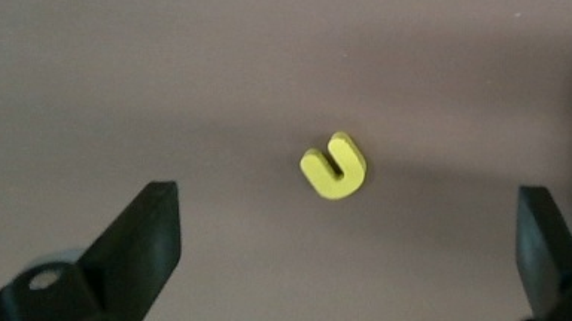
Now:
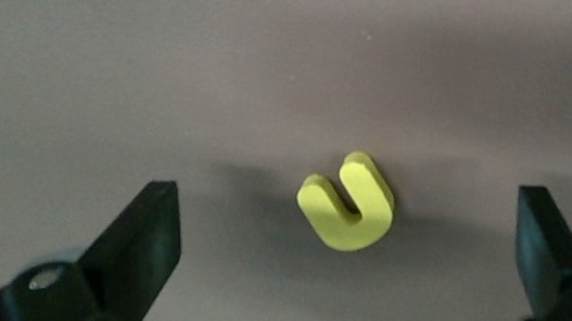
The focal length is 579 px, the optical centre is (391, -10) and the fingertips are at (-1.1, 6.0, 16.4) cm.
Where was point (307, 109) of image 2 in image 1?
[305, 103]
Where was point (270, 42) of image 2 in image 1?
[278, 60]
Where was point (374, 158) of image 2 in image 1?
[352, 135]
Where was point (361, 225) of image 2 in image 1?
[344, 181]
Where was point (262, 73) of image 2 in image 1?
[273, 81]
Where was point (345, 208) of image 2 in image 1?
[333, 170]
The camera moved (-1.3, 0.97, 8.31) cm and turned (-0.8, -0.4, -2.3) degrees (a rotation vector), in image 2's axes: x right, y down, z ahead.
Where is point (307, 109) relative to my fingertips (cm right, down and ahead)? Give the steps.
In image 1: (305, 103)
Lens distortion: small, but the point shifts too little to triangulate reliably
Depth ≈ 16.9 cm
Right of the camera = (x - centre x) · depth / focal length = (307 - 391) · 16.9 / 579 = -2.5 cm
Down from the camera = (y - centre y) · depth / focal length = (109 - (-10)) · 16.9 / 579 = 3.5 cm
From the fingertips = (right, down, depth) - fingertips = (-2.5, 3.5, 16.9) - (-1.1, 6.0, 16.4) = (-1.4, -2.5, 0.5) cm
Is that point where the fingertips would close? no
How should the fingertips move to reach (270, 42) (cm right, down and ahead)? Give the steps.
In image 1: (278, 60)
Lens distortion: small
With the camera's turn undone = (278, 60) rotated by (0.8, 0.4, 2.3) degrees = (280, 47)
Shift in x = 280 - 270 = 10 px
Pixels from centre = 280 - 391 = -111 px
Depth = (focal length · move right - pixels from centre · move ahead) / shift = (579 · (-1.3) - (-111) · 8.31) / 10 = (-752.7 - (-922.41)) / 10 = 169.71 / 10 = 17.0 cm
Right of the camera = (x - centre x) · depth / focal length = (270 - 391) · 17.0 / 579 = -3.6 cm
Down from the camera = (y - centre y) · depth / focal length = (42 - (-10)) · 17.0 / 579 = 1.5 cm
From the fingertips = (right, down, depth) - fingertips = (-3.6, 1.5, 17.0) - (-1.1, 6.0, 16.4) = (-2.5, -4.5, 0.6) cm
Is that point where the fingertips would close? no
